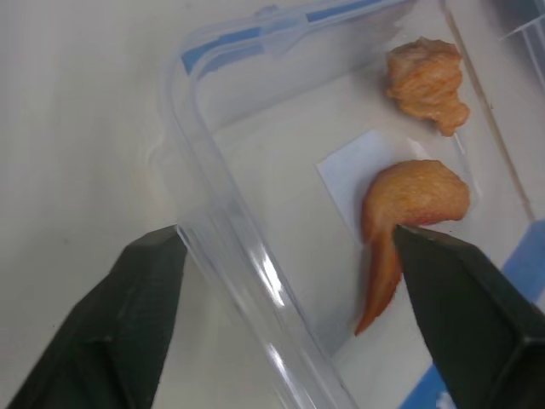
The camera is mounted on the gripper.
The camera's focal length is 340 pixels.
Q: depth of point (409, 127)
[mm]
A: 183 millimeters, roughly.
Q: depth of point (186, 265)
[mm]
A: 109 millimeters, roughly.
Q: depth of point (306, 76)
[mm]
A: 154 millimeters, roughly.
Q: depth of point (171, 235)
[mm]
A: 85 millimeters, roughly.
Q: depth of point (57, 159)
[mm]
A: 103 millimeters, roughly.
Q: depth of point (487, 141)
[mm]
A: 218 millimeters, roughly.
